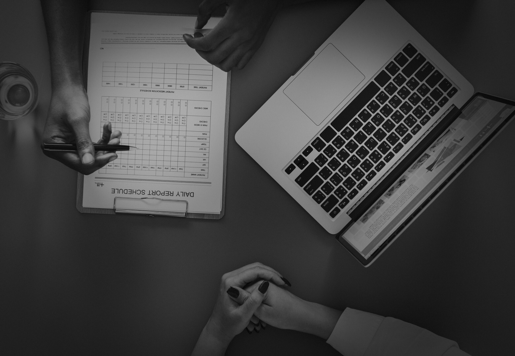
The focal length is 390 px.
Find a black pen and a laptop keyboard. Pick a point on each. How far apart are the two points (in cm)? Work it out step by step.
Black pen: at (95, 145), depth ≈ 55.4 cm
Laptop keyboard: at (372, 130), depth ≈ 57.7 cm
Gap in the image plane ≈ 39.6 cm
Depth gap = 57.7 - 55.4 = 2.3 cm
Total distance = √(gap in the image plane² + depth gap²) = √(39.6² + 2.3²) = 39.7 cm
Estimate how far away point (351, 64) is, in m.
0.579
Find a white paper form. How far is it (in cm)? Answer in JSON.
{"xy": [156, 111], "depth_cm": 60.4}
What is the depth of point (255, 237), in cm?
60.9
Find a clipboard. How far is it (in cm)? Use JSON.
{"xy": [149, 202], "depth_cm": 60.7}
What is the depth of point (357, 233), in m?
0.560
